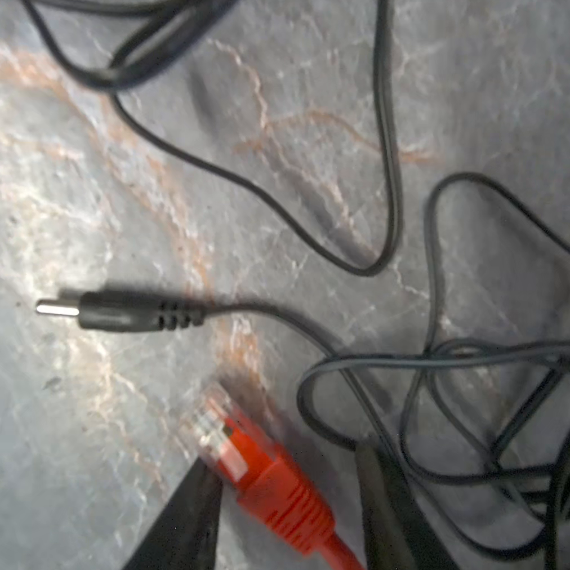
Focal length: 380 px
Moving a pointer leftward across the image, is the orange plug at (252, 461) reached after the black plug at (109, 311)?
No
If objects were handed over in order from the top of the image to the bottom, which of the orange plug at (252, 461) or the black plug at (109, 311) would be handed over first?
The black plug
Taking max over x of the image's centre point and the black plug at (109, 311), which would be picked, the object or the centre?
The centre
